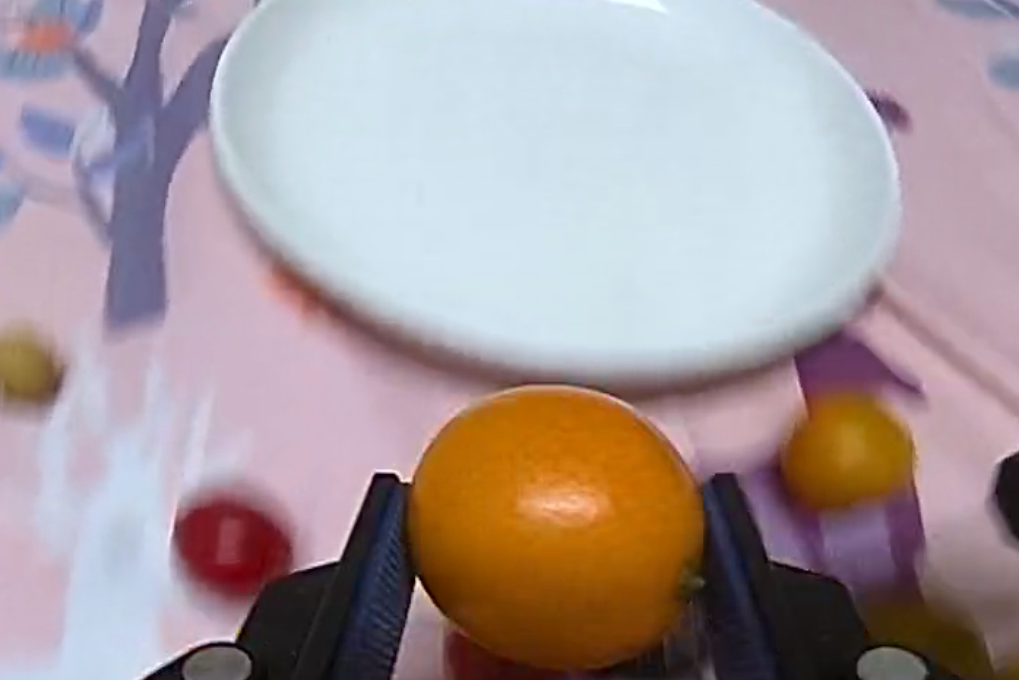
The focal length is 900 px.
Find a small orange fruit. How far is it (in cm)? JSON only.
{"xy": [550, 502], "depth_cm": 10.1}
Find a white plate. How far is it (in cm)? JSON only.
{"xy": [543, 152], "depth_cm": 34.3}
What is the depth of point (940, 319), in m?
0.310
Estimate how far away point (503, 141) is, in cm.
34.3
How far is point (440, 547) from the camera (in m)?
0.106
